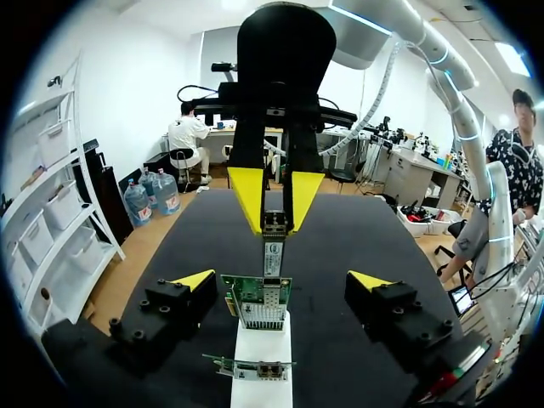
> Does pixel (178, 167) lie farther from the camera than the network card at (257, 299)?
yes
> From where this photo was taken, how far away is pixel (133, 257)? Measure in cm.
The depth is 111.7 centimeters.
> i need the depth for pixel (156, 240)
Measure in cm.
132.5 centimeters, roughly.
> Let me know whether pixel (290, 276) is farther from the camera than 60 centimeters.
no
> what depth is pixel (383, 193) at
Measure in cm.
191.4 centimeters, roughly.
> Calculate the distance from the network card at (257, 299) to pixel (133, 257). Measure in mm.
About 1607 millimeters, straight-line.
